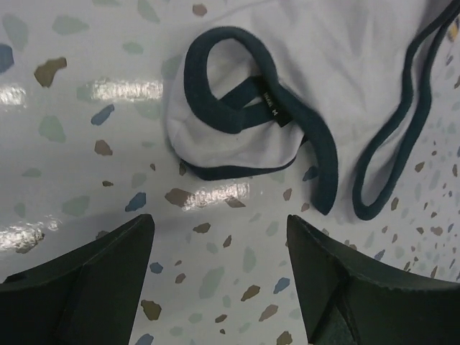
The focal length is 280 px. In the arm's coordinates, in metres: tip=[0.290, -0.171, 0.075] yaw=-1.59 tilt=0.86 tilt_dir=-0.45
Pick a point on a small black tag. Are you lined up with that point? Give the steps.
Small black tag: at (271, 107)
Where the gripper would land, going straight down: (187, 203)
Error right in the picture ≈ 0.060 m
Error up in the picture ≈ 0.069 m
Picture right, in the arm's axes = (cos(yaw), sin(yaw)) = (cos(-1.59), sin(-1.59)) = (-0.019, -1.000)
Picture up, in the arm's axes = (-sin(yaw), cos(yaw)) = (1.000, -0.019)
Move = error right × picture right + error up × picture up = 0.060 × (-0.019, -1.000) + 0.069 × (1.000, -0.019) = (0.068, -0.061) m
Target = tip + move = (0.290, -0.171) + (0.068, -0.061) = (0.358, -0.232) m
Length of the move = √(0.068² + (-0.061)²) = 0.091 m
Lined up (within 0.02 m)? 0.091 ≥ 0.02, so no
